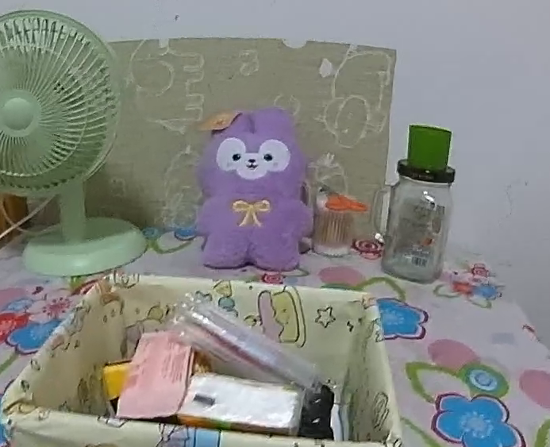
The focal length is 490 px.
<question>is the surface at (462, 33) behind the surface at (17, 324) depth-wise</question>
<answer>Yes.</answer>
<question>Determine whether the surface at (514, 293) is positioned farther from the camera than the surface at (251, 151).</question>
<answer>Yes.</answer>
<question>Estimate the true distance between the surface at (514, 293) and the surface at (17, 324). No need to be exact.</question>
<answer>Approximately 725 mm.</answer>
